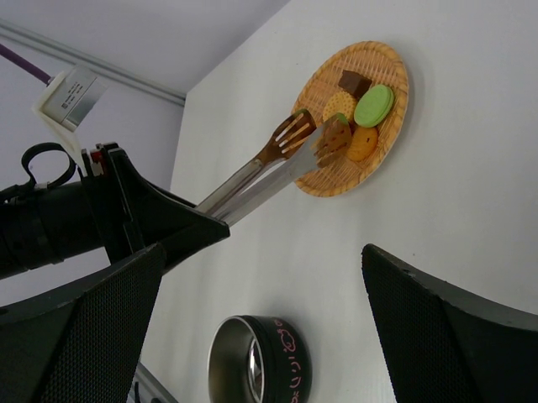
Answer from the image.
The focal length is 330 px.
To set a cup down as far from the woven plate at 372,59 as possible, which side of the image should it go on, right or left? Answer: left
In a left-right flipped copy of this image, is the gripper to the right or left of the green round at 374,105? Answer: right
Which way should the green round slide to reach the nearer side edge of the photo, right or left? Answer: right
